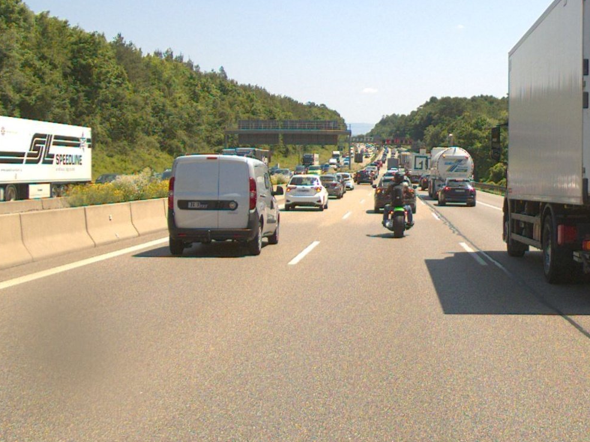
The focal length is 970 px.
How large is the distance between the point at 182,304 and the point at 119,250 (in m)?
8.51

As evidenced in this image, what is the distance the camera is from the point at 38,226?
18215 millimetres

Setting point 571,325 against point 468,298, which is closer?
point 571,325

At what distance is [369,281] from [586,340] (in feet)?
18.5

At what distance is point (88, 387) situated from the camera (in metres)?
7.29

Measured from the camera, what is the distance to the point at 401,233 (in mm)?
24336

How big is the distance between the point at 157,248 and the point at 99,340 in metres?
11.7

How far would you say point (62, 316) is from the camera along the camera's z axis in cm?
1095

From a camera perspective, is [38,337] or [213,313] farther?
[213,313]

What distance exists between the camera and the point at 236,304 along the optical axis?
11729 mm

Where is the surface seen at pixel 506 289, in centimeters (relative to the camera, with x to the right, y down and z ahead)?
(291, 91, 1319)

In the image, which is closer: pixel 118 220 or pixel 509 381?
pixel 509 381

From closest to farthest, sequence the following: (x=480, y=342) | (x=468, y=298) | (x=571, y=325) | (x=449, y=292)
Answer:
(x=480, y=342) < (x=571, y=325) < (x=468, y=298) < (x=449, y=292)

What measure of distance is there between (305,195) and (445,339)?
31873 millimetres

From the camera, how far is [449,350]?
28.3 feet

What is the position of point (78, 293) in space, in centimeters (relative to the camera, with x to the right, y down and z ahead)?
(-279, 89, 1311)

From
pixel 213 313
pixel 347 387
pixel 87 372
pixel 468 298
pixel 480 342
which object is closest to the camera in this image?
pixel 347 387

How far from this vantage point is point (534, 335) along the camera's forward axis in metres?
9.39

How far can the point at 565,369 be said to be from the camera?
7.63 m

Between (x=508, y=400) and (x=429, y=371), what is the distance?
1011 mm

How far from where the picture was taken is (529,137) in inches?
628

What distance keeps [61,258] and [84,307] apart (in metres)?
6.72

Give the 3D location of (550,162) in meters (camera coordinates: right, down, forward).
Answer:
(3.71, -0.81, 13.78)
